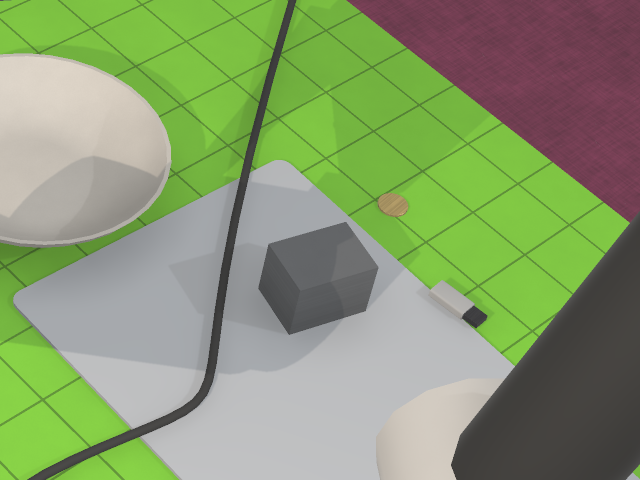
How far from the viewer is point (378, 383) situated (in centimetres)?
124.0

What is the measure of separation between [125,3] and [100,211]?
0.746 ft

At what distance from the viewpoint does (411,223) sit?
1349 millimetres

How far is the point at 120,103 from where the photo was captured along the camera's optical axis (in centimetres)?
134.0

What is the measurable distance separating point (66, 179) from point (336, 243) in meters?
0.20

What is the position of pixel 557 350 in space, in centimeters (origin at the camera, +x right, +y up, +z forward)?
(10.4, -4.8, 84.6)

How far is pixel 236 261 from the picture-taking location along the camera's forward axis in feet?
4.24

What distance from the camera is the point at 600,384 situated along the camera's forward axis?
828 millimetres

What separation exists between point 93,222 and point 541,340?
49.1 cm

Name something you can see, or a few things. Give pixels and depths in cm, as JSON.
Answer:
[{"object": "coin", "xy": [392, 205], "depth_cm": 135.5}]

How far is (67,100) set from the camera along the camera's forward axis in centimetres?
134.8

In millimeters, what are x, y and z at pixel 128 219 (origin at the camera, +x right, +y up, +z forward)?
(-124, 13, 1252)

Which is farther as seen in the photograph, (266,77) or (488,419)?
(266,77)

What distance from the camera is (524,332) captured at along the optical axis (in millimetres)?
1297

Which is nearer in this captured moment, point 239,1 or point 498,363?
point 498,363

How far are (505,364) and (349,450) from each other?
0.14m

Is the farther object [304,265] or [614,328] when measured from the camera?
[304,265]

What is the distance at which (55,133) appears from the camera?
134.1 centimetres
